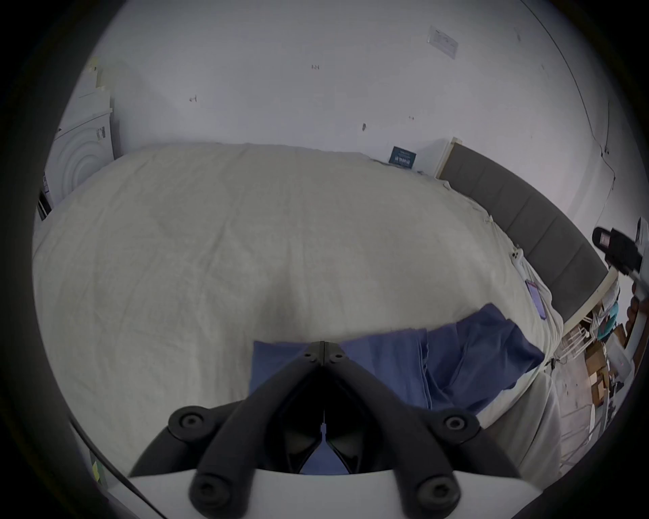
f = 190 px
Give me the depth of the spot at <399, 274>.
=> Around 32.2 centimetres.
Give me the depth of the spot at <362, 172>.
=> Around 69.7 centimetres.
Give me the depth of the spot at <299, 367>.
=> Around 8.0 centimetres.
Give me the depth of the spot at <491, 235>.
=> Around 56.8 centimetres.
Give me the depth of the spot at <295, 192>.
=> Around 44.4 centimetres.
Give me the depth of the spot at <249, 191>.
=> Around 40.5 centimetres.
